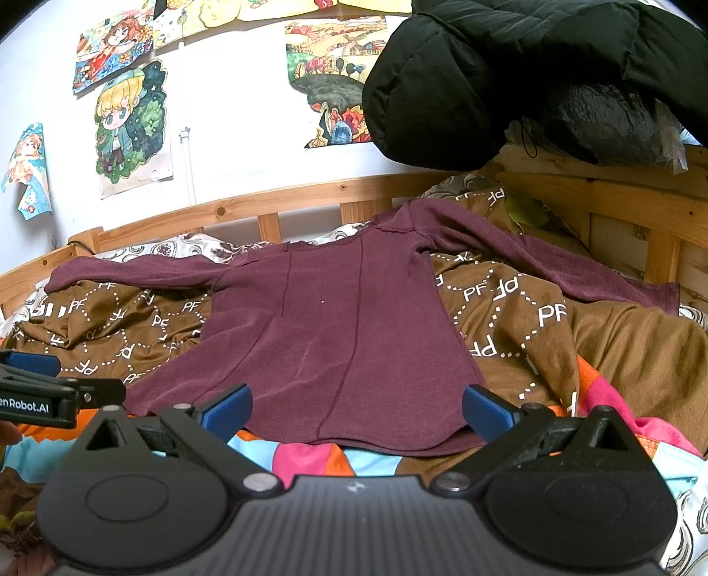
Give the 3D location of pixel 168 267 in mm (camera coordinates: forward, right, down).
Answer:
(538, -355, -76)

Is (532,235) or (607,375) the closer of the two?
(607,375)

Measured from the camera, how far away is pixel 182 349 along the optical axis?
0.41 m

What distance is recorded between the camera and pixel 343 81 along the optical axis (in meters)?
0.64

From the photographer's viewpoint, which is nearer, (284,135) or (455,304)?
(455,304)

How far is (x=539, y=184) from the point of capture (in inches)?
19.97

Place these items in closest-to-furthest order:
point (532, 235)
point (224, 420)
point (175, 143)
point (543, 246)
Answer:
point (224, 420)
point (543, 246)
point (532, 235)
point (175, 143)

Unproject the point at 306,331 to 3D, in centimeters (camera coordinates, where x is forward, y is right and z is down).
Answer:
(40.0, -6.3, 2.8)

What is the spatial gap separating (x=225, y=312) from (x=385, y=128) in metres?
0.37

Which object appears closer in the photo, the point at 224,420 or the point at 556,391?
the point at 224,420

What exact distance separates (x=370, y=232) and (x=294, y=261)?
141mm

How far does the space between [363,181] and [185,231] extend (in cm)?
42.5

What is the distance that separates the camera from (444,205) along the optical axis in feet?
1.60

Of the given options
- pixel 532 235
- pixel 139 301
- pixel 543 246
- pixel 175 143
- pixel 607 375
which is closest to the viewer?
pixel 607 375

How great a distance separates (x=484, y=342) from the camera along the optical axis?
32.2 centimetres

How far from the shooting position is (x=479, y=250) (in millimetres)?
431

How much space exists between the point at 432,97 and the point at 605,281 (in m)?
0.34

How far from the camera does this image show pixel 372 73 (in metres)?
0.44

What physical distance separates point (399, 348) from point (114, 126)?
90.9 centimetres

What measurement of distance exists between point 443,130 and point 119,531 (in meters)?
0.52

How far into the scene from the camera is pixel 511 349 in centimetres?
28.4

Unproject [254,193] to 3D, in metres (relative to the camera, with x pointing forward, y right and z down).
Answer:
(0.668, -0.228, -0.254)

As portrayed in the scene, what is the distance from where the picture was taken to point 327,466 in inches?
7.78
